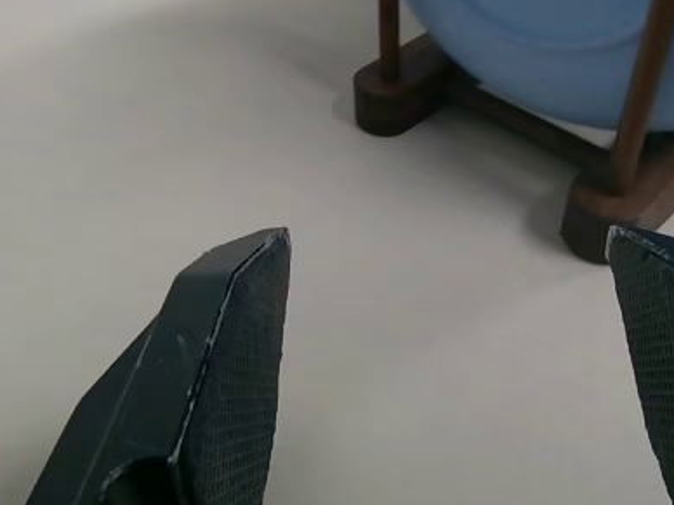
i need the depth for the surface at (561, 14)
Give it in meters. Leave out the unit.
0.187
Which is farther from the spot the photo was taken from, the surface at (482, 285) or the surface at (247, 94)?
surface at (247, 94)
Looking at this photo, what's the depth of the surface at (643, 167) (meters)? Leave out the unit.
0.202
